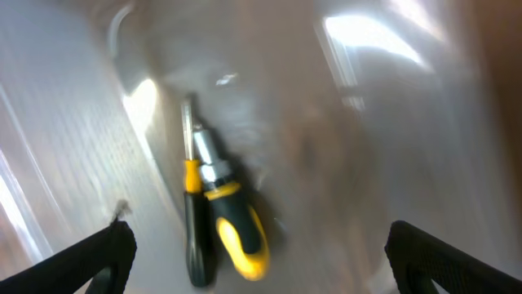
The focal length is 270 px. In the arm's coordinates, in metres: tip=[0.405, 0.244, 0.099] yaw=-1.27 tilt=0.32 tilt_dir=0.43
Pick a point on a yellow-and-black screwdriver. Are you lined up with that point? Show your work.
Yellow-and-black screwdriver: pixel (238, 224)
Going straight down, the gripper lands at: (265, 173)
Gap right in the picture ≈ -0.019 m
Gap up in the picture ≈ -0.033 m
Picture right, in the arm's axes = (cos(yaw), sin(yaw)) = (cos(-1.27), sin(-1.27)) = (0.296, -0.955)
Picture up, in the arm's axes = (-sin(yaw), cos(yaw)) = (0.955, 0.296)
Move = gap right × picture right + gap up × picture up = -0.019 × (0.296, -0.955) + (-0.033) × (0.955, 0.296) = (-0.037, 0.008) m
Target = tip + move = (0.405, 0.244) + (-0.037, 0.008) = (0.368, 0.252) m
Length of the move = √((-0.037)² + 0.008²) = 0.038 m
Lined up (within 0.02 m)? 0.038 ≥ 0.02, so no
